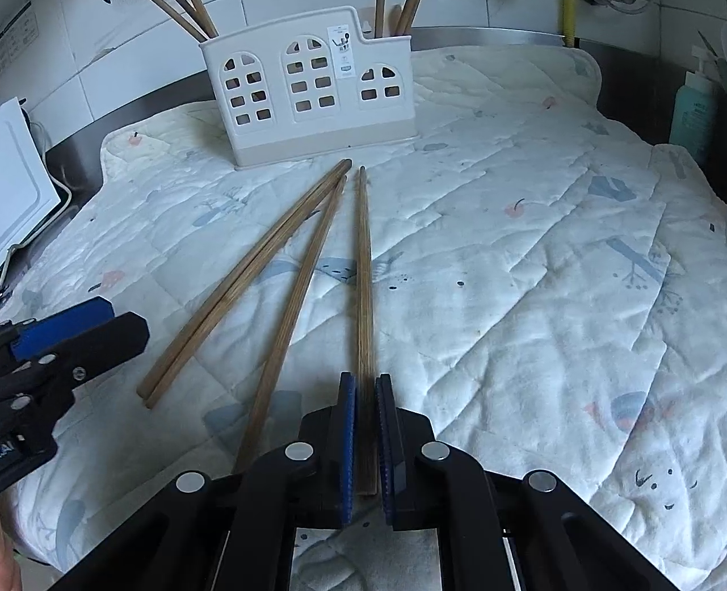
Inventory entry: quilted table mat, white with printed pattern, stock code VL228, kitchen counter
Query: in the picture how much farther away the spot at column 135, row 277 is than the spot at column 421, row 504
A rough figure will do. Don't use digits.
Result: Fifteen centimetres.
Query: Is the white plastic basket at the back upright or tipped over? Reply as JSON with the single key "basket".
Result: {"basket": "upright"}
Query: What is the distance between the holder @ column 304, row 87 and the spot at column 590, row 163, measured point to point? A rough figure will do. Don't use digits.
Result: Twenty-seven centimetres.
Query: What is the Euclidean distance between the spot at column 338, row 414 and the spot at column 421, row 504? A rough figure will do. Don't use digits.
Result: Four centimetres.
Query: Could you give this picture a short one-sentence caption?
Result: A black gripper reaches toward thin wooden sticks lying on a pale quilted cloth.
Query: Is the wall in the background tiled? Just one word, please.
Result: Yes
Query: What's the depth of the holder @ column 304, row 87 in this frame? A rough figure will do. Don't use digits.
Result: Twenty-seven centimetres.
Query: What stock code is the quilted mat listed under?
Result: The quilted mat is listed under stock code VL228.
